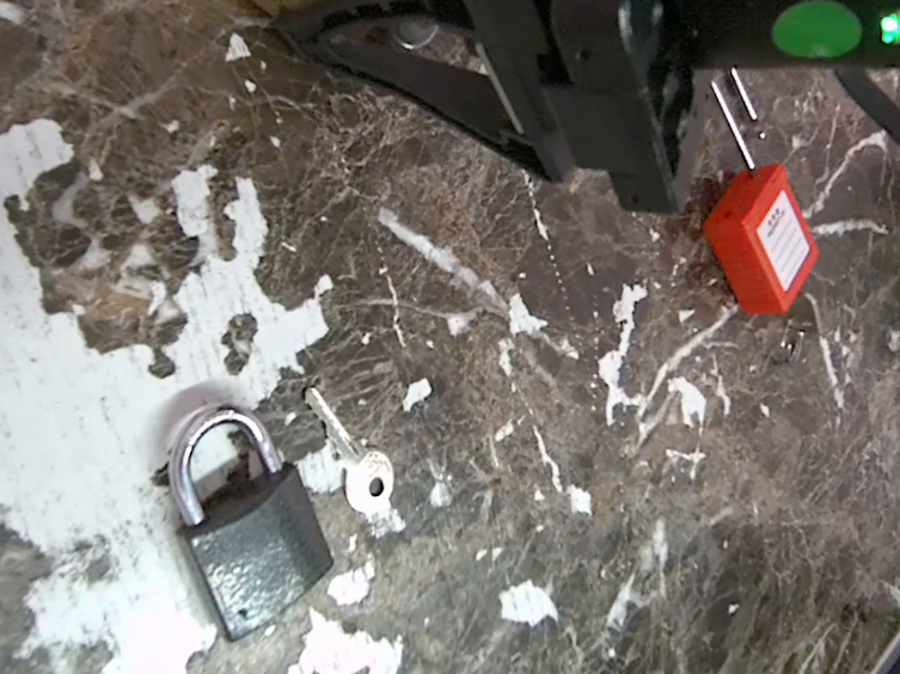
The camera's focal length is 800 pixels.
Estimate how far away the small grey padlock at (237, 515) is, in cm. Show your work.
Real size ≈ 3.0 cm
Edge pixels: (188, 536), (305, 488)
Size in pixels = √((305 − 188)² + (536 − 488)²) = 126 px
Distance from the camera = focal length × real size / size in pixels = 800 × 3.0 / 126 = 19.0 cm
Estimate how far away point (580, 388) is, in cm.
28.5
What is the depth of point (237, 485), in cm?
20.6
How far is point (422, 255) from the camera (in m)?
0.24
